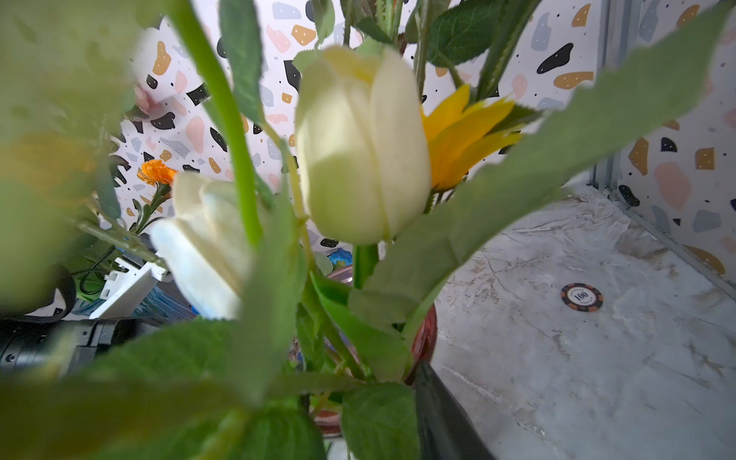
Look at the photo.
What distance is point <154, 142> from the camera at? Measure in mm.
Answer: 561
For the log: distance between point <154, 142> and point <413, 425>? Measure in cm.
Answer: 71.7
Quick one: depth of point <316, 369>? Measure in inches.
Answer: 3.6
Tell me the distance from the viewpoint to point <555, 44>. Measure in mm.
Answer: 392
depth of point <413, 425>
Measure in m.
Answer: 0.063
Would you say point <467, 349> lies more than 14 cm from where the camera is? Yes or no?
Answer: yes
